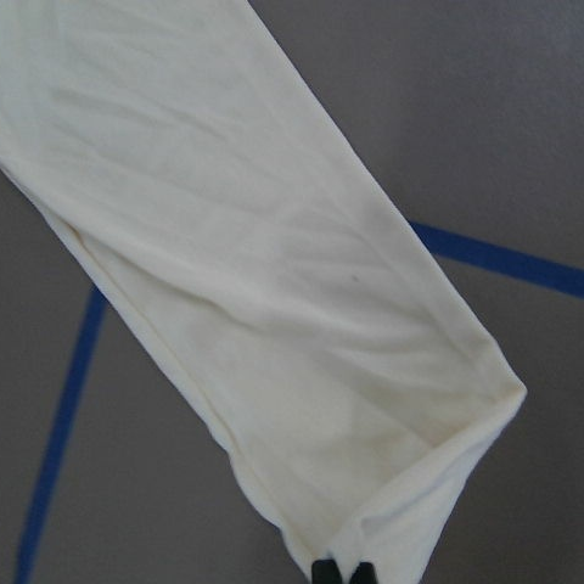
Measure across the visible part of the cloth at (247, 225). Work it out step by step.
Physical span ≈ 12.1 cm
Edge pixels: (124, 318), (351, 148)
Span in pixels = √((351 − 124)² + (318 − 148)²) = 284 px
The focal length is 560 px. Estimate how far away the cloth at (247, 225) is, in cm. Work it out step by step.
Depth = focal length × physical span ÷ span in pixels = 560 × 12.1 ÷ 284 = 23.9 cm
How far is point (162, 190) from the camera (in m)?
0.243
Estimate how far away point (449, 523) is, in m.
0.216
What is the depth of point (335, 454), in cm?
22.3
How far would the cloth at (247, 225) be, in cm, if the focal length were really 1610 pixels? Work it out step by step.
Depth = focal length × physical span ÷ span in pixels = 1610 × 12.1 ÷ 284 = 68.6 cm
